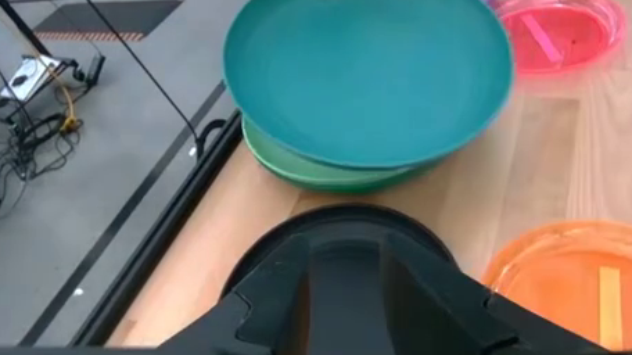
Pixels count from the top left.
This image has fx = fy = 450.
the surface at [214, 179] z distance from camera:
20.2 inches.
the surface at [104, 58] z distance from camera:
118.9 inches.
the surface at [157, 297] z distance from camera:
16.7 inches.
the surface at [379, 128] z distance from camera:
16.7 inches.
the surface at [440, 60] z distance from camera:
17.5 inches.
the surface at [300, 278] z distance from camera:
3.2 inches.
